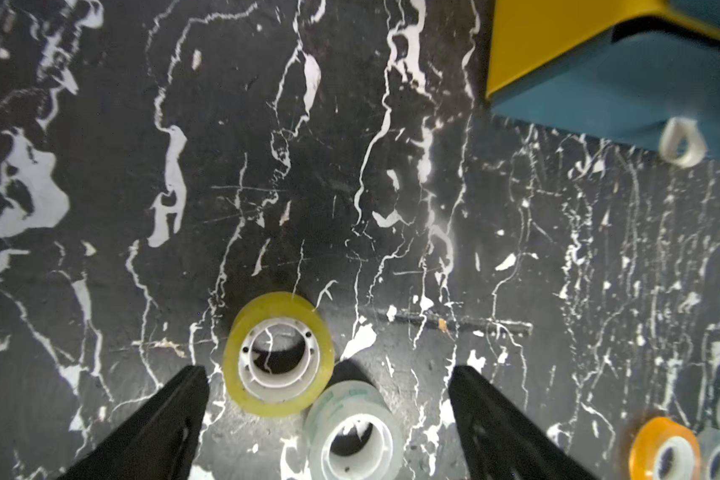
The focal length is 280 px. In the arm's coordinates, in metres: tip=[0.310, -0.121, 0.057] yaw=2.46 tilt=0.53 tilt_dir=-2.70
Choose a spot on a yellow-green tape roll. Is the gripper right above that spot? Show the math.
Yellow-green tape roll: at (277, 307)
Where the gripper would land: (314, 341)
Gap right in the picture ≈ -0.016 m
Gap up in the picture ≈ 0.015 m
Picture right, in the arm's axes = (cos(yaw), sin(yaw)) = (cos(2.46), sin(2.46)) = (-0.777, 0.630)
Picture up, in the arm's axes = (-sin(yaw), cos(yaw)) = (-0.630, -0.777)
Move = gap right × picture right + gap up × picture up = -0.016 × (-0.777, 0.630) + 0.015 × (-0.630, -0.777) = (0.003, -0.022) m
Target = tip + move = (0.310, -0.121) + (0.003, -0.022) = (0.313, -0.143) m
Length of the move = √(0.003² + (-0.022)²) = 0.022 m
Lined up (within 0.02 m)? 0.022 ≥ 0.02, so no
